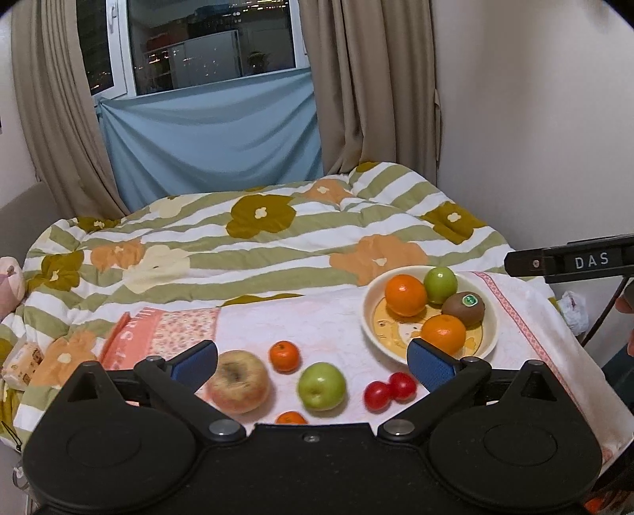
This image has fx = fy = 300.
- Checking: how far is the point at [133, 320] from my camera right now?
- 44.1 centimetres
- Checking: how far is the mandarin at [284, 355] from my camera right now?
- 34.7 centimetres
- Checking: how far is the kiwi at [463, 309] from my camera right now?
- 35.7 centimetres
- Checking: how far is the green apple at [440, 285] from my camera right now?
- 39.6 centimetres
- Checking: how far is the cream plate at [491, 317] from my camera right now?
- 35.5 centimetres
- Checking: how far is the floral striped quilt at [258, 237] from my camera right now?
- 96.1 centimetres
